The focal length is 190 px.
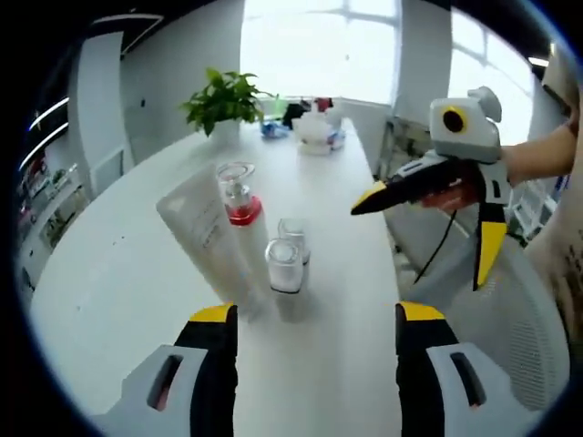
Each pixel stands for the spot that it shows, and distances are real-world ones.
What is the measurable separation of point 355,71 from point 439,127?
2.06 m

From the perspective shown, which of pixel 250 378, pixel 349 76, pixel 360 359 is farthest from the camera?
pixel 349 76

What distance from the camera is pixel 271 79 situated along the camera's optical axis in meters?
1.63

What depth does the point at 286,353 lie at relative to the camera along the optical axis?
0.610 ft

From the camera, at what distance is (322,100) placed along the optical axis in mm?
1200

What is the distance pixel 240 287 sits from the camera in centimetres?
17.2

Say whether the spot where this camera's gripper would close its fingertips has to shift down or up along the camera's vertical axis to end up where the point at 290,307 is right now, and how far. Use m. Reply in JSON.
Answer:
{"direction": "down", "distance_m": 0.035}

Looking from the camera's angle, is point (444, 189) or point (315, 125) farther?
point (315, 125)

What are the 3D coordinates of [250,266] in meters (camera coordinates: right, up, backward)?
(-0.067, -0.047, -0.203)

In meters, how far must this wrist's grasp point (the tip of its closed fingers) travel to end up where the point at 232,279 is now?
0.08

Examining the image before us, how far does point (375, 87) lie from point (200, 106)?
181.5 cm

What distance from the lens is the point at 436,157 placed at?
177 mm

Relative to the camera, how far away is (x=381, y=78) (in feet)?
5.01

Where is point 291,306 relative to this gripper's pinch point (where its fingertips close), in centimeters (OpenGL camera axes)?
(-1.6, -3.3, -5.8)

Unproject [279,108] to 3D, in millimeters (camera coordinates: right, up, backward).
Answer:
(-245, 903, -1308)

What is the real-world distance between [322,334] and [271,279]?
4.34 inches

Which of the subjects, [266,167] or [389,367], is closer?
[389,367]

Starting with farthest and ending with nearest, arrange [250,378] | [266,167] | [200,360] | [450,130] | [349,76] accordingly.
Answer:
[349,76], [266,167], [250,378], [450,130], [200,360]

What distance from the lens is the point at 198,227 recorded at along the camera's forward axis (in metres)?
0.11

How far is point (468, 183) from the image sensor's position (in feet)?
0.55

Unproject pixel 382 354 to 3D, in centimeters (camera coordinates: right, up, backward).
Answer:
(8.6, -15.8, -18.2)

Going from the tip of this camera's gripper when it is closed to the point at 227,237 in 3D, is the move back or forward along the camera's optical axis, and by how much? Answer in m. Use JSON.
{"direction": "forward", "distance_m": 0.026}

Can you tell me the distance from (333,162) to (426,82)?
1.90 m

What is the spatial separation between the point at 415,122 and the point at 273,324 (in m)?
2.21

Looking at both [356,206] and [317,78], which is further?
[317,78]

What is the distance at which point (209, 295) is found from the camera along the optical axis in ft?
0.78
